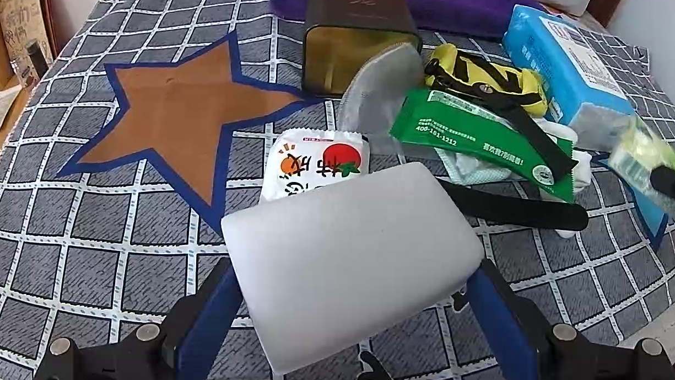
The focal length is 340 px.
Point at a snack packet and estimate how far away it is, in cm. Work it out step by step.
Location: (318, 164)
Edge pixels: (265, 169), (367, 143)
Size in the image = √((367 - 265)² + (169 - 143)²) = 105 px
Real size ≈ 6.4 cm
Distance from the camera = focal length · real size / size in the image = 340 · 6.4 / 105 = 20.7 cm
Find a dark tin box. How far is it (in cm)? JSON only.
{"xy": [355, 31], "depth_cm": 20.5}
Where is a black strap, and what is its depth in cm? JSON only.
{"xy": [519, 215], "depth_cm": 20.0}
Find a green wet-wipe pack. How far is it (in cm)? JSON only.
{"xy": [482, 136], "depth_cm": 19.9}
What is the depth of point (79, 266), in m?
0.14
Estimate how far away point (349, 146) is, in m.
0.20
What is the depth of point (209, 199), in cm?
18.2
